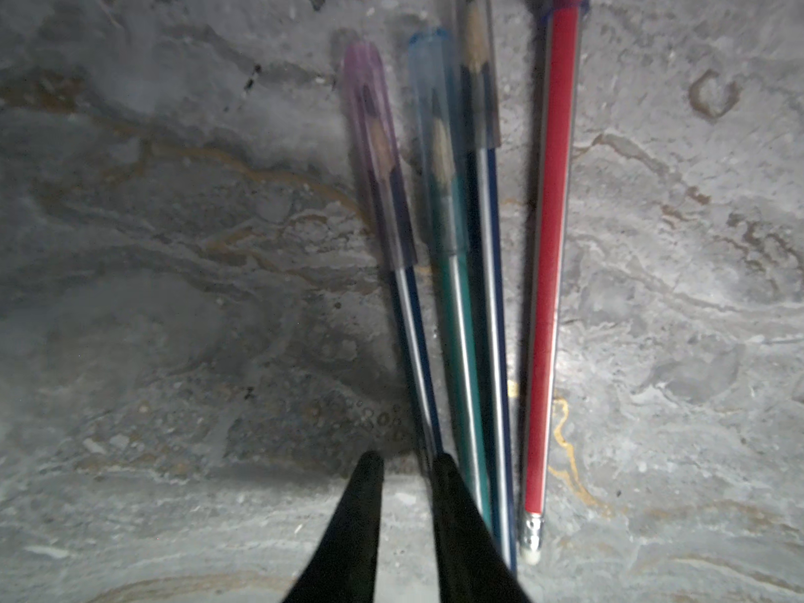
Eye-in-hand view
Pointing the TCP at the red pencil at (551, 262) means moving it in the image up.
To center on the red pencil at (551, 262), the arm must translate right.
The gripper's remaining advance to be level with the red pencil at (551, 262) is 22 millimeters.
